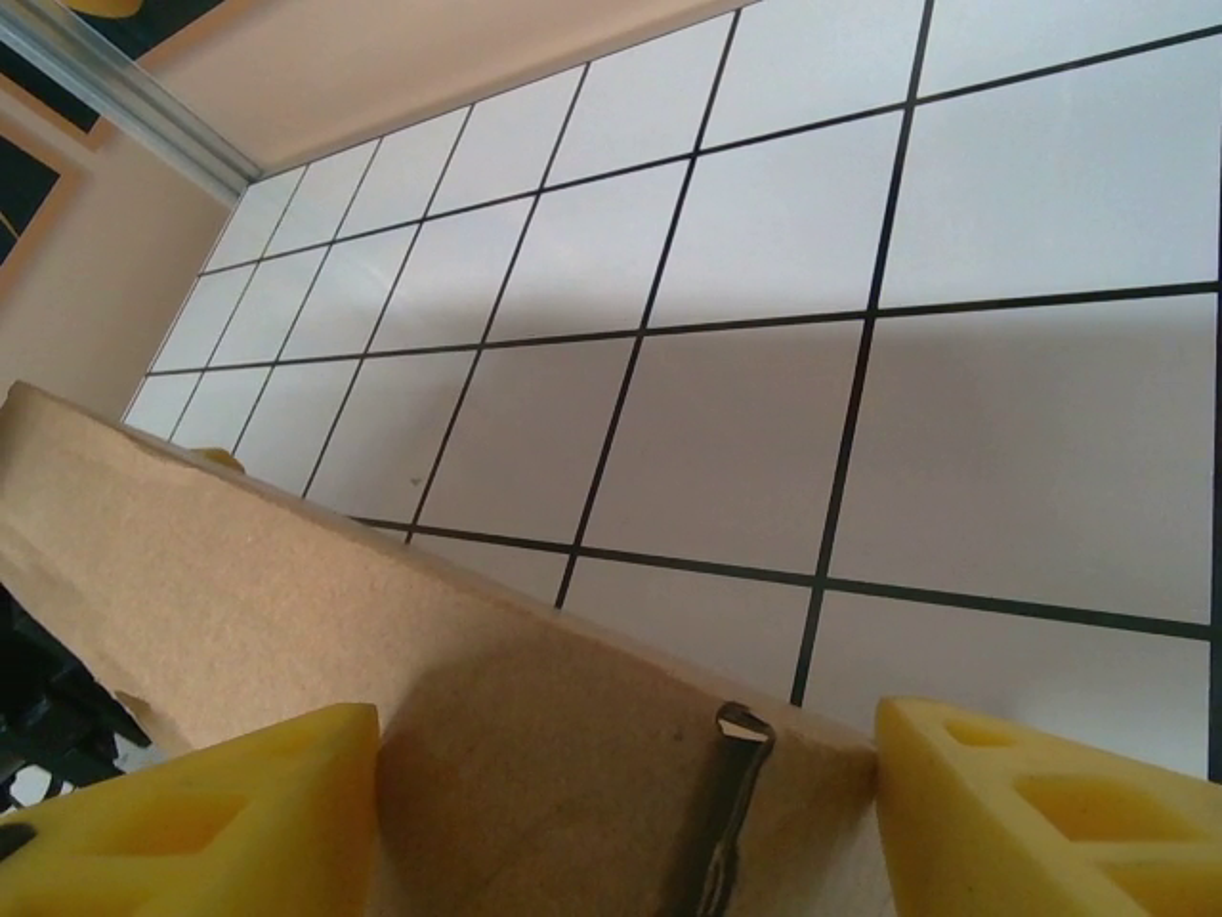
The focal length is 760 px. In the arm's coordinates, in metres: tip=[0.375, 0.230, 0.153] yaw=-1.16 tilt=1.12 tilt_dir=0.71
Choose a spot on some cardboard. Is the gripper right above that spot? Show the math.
Cardboard: at (558, 772)
Spot straight below the gripper: (627, 744)
Offset right in the image ≈ 0.001 m
Offset up in the image ≈ -0.006 m
Image right, in the arm's axes = (cos(yaw), sin(yaw)) = (cos(-1.16), sin(-1.16)) = (0.399, -0.917)
Image up, in the arm's axes = (-sin(yaw), cos(yaw)) = (0.917, 0.399)
Move = offset right * image right + offset up * image up = 0.001 * (0.399, -0.917) + (-0.006) * (0.917, 0.399) = (-0.005, -0.003) m
Target = tip + move = (0.375, 0.230) + (-0.005, -0.003) = (0.370, 0.227) m
Distance to move = sqrt((-0.005)^2 + (-0.003)^2) = 0.006 m
Lined up (within 0.02 m)? 0.006 < 0.02, so yes
